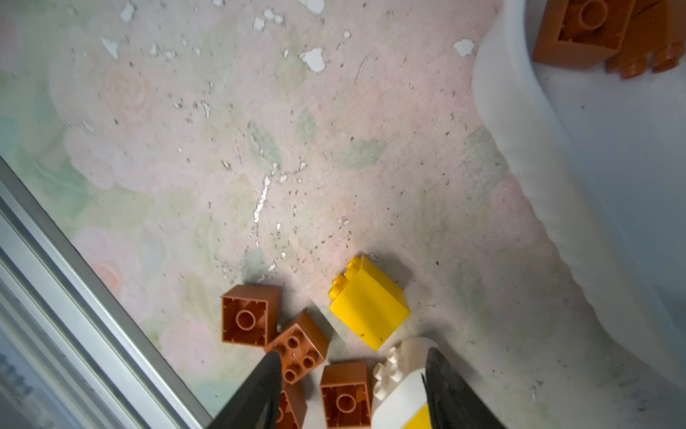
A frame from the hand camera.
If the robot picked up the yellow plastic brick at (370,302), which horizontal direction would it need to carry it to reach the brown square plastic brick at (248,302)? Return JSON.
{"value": "left"}
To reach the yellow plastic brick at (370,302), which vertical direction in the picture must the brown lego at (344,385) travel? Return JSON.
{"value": "up"}
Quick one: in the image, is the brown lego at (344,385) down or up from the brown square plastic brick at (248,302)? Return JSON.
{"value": "down"}
